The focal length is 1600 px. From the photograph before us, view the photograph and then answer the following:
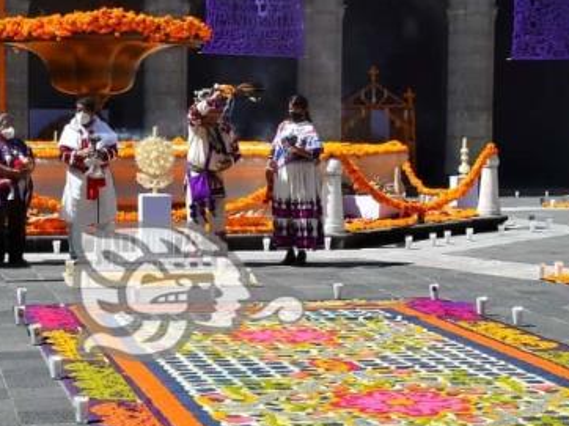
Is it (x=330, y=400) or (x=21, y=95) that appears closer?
(x=330, y=400)

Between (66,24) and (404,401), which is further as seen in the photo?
(66,24)

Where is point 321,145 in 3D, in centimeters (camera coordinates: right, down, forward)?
(36, -66, 1564)

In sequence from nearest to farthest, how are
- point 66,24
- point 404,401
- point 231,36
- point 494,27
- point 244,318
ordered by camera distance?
point 404,401
point 244,318
point 66,24
point 231,36
point 494,27

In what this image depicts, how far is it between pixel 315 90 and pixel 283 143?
1635cm

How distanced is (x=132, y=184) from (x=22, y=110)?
12.0 meters

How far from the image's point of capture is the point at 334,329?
1122cm

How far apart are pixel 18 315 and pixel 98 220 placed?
374cm

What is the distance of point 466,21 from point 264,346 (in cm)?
2309

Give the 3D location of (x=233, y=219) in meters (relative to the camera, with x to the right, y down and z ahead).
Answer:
(-0.60, 0.07, 18.91)

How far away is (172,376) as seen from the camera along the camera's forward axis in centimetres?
924

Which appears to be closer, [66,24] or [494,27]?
[66,24]

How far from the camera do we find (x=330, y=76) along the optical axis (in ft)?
104

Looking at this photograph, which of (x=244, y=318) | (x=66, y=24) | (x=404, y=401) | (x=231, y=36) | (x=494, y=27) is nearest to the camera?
(x=404, y=401)

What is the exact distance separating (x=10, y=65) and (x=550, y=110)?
12834 millimetres

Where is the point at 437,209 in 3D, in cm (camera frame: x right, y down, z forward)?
(210, -4, 2207)

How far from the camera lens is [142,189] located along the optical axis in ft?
63.4

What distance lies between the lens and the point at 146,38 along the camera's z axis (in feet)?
58.4

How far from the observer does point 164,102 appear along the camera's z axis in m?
31.2

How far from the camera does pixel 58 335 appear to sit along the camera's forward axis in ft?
34.9

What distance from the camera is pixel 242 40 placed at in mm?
28973

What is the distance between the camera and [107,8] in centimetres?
1806

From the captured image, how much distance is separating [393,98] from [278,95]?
2748mm
